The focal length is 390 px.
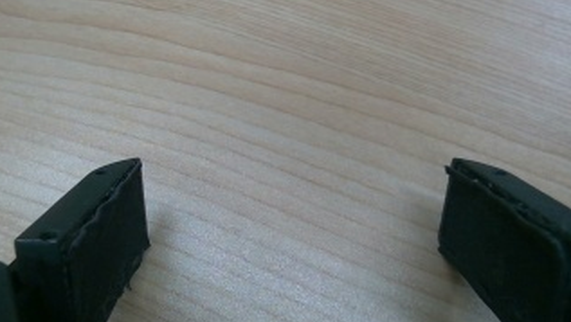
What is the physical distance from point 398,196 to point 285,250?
0.113 feet

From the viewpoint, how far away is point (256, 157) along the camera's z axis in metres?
0.112

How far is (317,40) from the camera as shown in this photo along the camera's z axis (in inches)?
5.36

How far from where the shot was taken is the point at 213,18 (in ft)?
0.457

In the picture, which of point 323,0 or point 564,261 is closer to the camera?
point 564,261

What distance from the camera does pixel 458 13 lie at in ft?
0.478

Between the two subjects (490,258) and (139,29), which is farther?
(139,29)

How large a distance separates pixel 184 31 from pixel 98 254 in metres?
0.094

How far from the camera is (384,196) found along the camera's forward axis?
0.108 meters

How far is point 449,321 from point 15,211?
4.45 inches

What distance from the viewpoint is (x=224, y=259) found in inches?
3.83

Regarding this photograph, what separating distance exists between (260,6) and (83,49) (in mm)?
64

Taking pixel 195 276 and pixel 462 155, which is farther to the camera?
pixel 462 155

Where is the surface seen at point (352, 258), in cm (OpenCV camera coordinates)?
(1.6, 2.4, 9.9)

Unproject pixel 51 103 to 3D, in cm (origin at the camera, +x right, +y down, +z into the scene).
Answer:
(-7.4, -1.8, 11.8)

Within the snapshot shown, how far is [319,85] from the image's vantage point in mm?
126

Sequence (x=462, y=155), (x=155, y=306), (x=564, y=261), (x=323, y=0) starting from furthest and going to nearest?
(x=323, y=0) → (x=462, y=155) → (x=155, y=306) → (x=564, y=261)

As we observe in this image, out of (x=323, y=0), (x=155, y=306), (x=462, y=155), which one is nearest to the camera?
(x=155, y=306)

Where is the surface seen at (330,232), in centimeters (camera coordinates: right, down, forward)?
(1.1, 1.9, 10.2)

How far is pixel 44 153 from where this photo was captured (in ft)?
0.357

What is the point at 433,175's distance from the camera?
0.368ft

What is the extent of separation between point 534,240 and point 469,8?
112 millimetres
